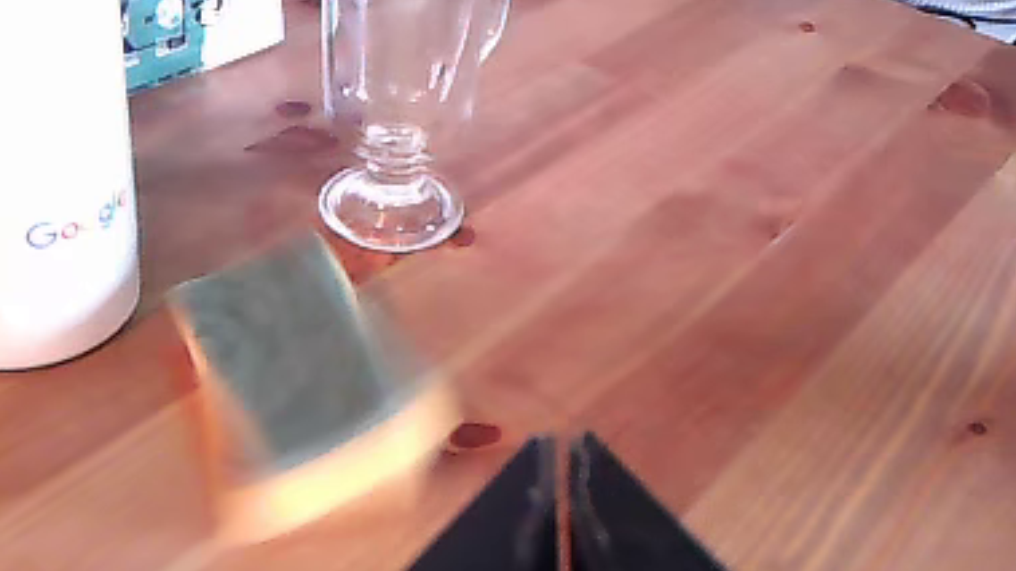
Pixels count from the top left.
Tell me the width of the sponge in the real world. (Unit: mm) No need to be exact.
73 mm

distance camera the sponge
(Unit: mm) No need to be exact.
364 mm

